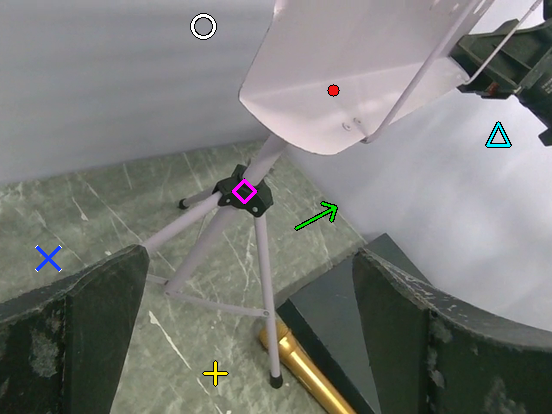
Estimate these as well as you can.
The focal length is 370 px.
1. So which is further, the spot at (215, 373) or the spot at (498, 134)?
spot at (498, 134)
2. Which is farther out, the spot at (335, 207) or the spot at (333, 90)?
spot at (335, 207)
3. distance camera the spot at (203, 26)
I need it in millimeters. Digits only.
591
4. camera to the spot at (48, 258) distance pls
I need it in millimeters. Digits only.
495
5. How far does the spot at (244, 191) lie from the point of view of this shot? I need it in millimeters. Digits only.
382
